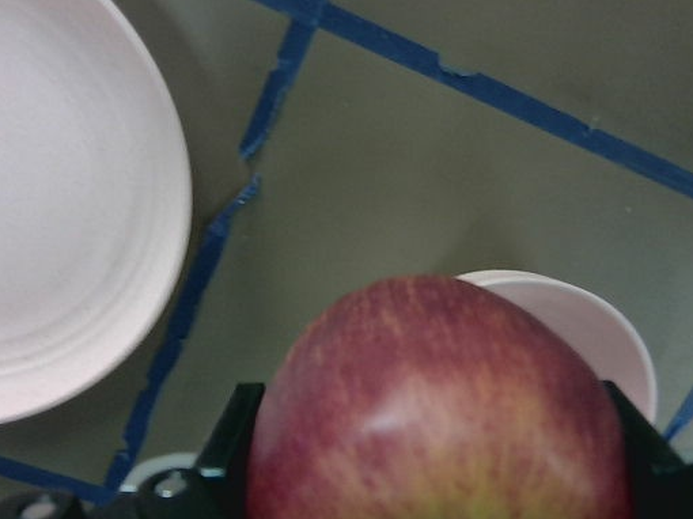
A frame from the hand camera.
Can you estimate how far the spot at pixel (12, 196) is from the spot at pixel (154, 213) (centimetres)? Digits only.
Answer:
5.8
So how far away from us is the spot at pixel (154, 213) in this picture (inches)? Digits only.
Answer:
9.8
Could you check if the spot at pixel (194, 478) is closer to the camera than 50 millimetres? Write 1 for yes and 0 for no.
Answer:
0
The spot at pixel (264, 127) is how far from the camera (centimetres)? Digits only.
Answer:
25.7
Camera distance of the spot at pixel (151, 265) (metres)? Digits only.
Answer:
0.252
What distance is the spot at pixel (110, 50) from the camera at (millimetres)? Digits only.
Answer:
228
